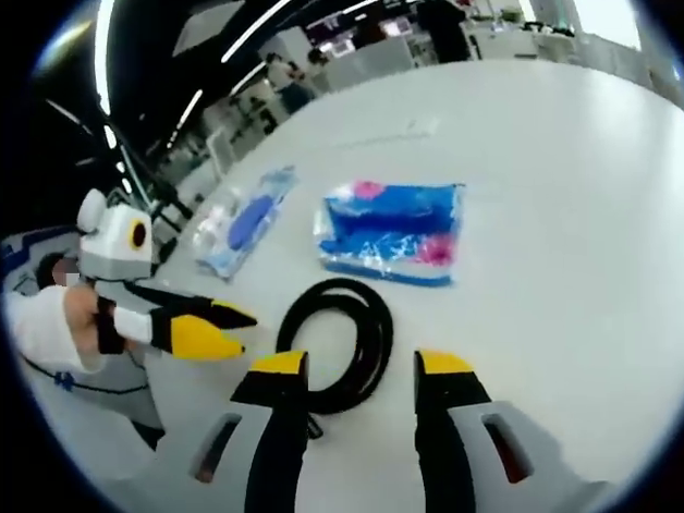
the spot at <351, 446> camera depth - 115 mm
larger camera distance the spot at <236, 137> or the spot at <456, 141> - the spot at <236, 137>
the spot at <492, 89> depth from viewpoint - 292 mm
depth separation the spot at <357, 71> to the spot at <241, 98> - 2817 mm
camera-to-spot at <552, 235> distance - 124 mm
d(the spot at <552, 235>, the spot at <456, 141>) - 182 mm
